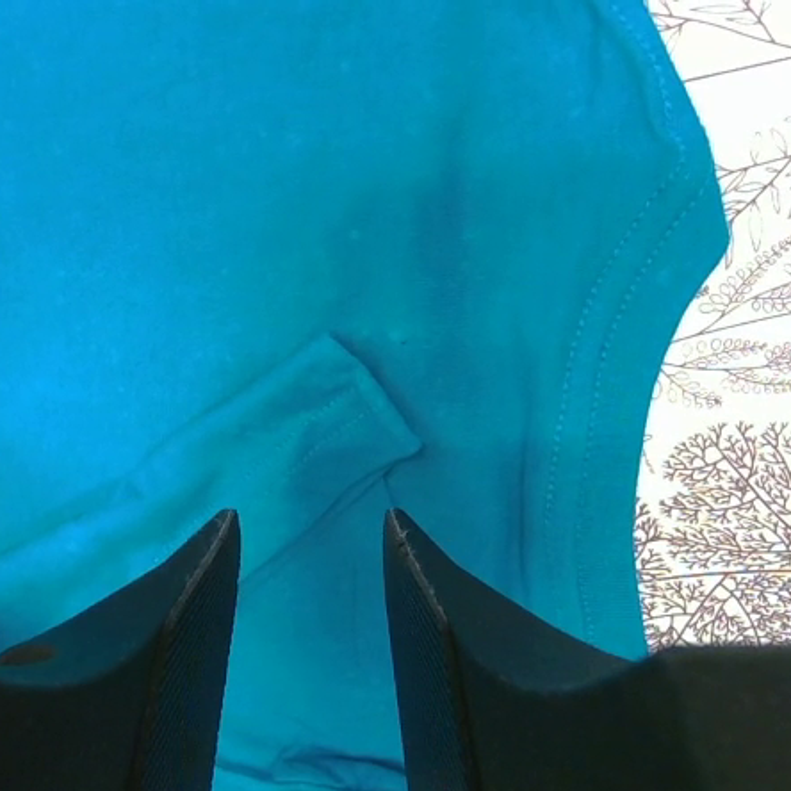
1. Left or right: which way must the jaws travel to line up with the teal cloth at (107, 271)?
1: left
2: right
1
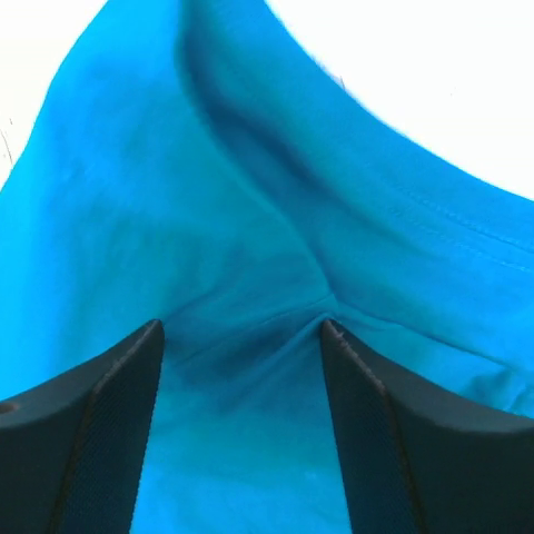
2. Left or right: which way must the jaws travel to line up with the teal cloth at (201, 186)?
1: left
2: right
1
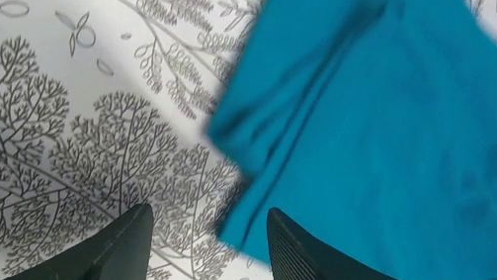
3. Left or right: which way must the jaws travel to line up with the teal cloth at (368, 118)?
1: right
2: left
1
